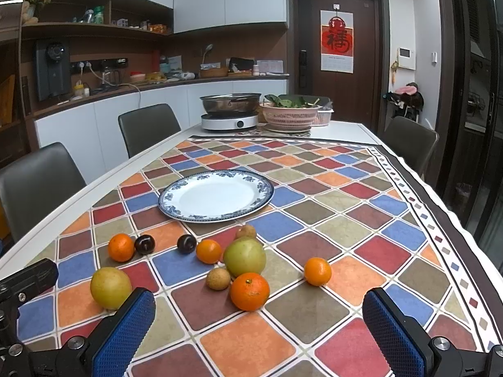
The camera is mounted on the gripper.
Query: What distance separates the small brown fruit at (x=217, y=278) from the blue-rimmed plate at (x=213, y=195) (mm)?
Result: That's roughly 238 millimetres.
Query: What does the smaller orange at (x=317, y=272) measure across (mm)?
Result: That'd be about 30 millimetres.
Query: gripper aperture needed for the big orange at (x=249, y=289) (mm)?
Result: Close to 39 millimetres.
